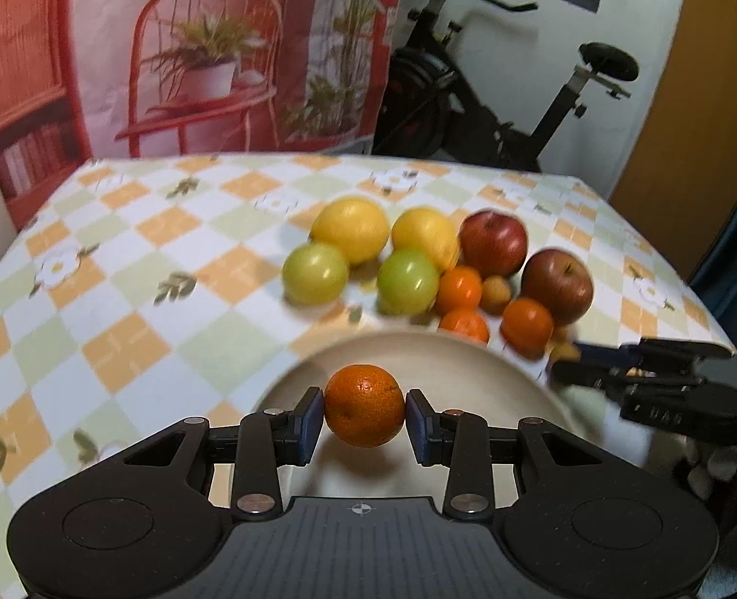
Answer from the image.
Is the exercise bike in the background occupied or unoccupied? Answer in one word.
Unoccupied

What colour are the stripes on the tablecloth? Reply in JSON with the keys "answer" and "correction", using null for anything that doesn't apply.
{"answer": null, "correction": "The tablecloth has a checked diamond pattern with flowers and leaves, not stripes."}

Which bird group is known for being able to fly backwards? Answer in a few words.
Hummingbirds

Need the closer of the mandarin located at x=364, y=404 and the point at x=94, y=420 to the camera.
the mandarin located at x=364, y=404

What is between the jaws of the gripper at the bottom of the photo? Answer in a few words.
A round orange fruit

